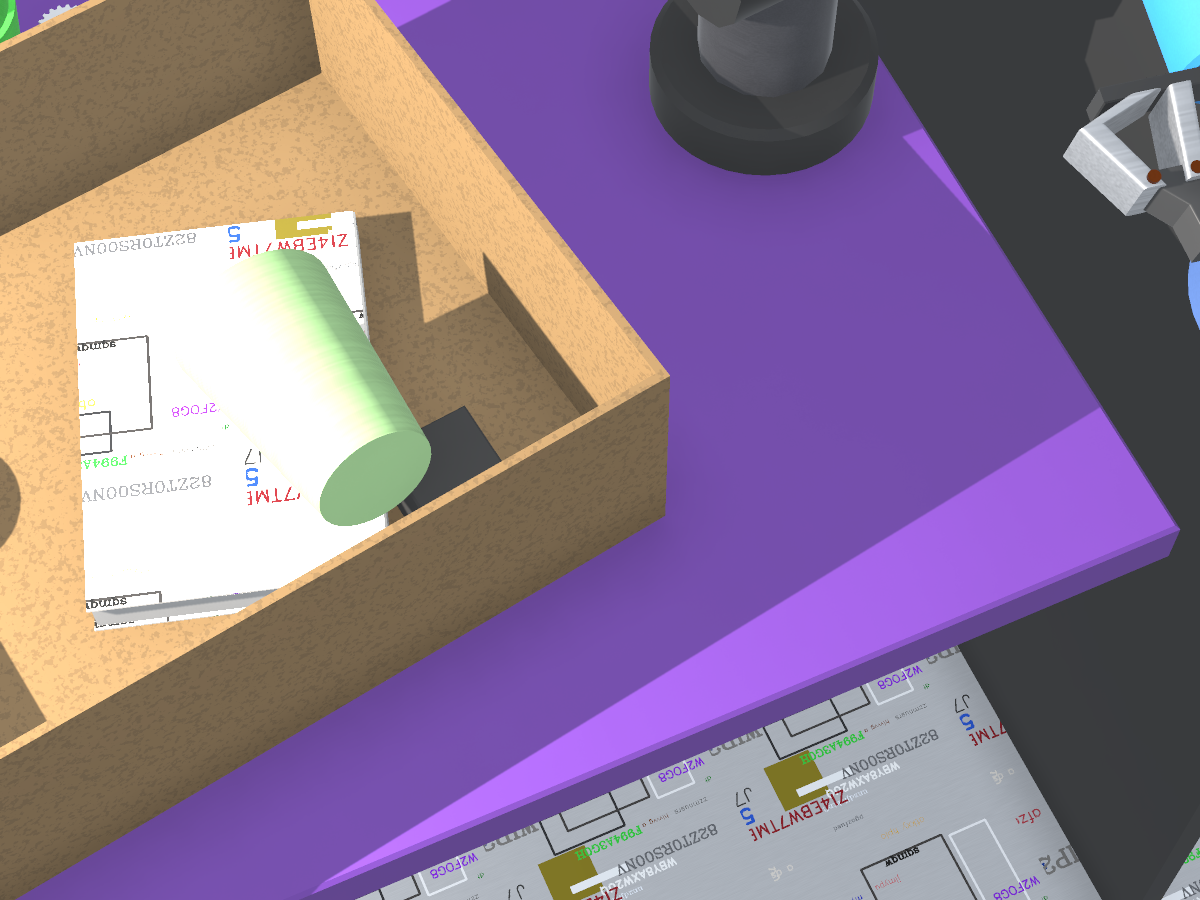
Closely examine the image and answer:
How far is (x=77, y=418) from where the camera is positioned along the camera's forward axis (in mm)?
1070

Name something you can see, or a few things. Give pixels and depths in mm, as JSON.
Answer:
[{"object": "cup", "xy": [304, 384], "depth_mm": 967}]

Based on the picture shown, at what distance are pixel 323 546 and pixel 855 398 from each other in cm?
25.1

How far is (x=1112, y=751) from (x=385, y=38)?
30.11 inches

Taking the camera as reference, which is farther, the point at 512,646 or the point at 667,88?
the point at 667,88

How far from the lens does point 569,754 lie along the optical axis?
3.254 feet

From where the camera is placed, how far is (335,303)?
3.280 feet

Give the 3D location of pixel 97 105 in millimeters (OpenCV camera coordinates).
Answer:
(-231, -158, 1088)

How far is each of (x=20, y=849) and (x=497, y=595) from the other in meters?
0.221

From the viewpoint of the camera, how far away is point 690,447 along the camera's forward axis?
3.490ft

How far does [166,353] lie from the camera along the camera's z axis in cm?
106.3

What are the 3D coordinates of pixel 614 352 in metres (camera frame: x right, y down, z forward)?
(0.006, -0.040, 0.977)

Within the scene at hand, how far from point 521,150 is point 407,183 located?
5.9 centimetres

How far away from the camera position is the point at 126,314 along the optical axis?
1.074m

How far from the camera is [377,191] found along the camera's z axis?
3.707 feet

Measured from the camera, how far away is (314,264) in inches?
39.86

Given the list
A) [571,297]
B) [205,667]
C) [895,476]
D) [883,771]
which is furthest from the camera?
[883,771]

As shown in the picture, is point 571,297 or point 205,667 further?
point 571,297
